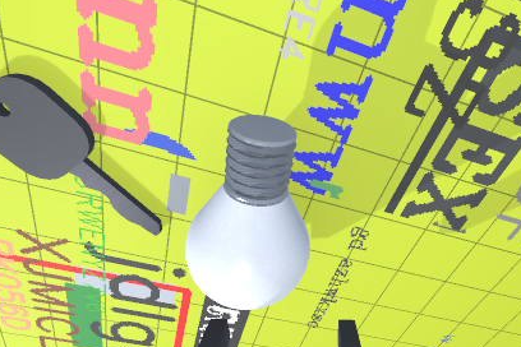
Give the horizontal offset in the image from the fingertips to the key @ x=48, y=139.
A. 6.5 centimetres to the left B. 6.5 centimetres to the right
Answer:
A
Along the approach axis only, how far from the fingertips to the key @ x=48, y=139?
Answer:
1.7 centimetres
